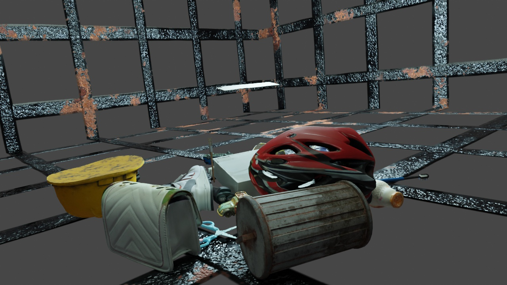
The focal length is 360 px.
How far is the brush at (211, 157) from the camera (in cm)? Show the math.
Edge pixels: (209, 138), (214, 182)
True size across the view: about 14.0 cm
Size in pixels = sqrt((214 - 209)^2 + (182 - 138)^2) = 44 px
Depth = focal length * true size / size in pixels = 360 * 14.0 / 44 = 114.5 cm
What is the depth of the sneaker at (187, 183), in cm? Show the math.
Edge pixels: (163, 185), (212, 185)
True size across the view: about 13.0 cm
Size in pixels = 212 - 163 = 49 px
Depth = focal length * true size / size in pixels = 360 * 13.0 / 49 = 95.5 cm
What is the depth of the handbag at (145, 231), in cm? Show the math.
Edge pixels: (102, 221), (201, 221)
True size across the view: about 18.9 cm
Size in pixels = 201 - 102 = 99 px
Depth = focal length * true size / size in pixels = 360 * 18.9 / 99 = 68.7 cm
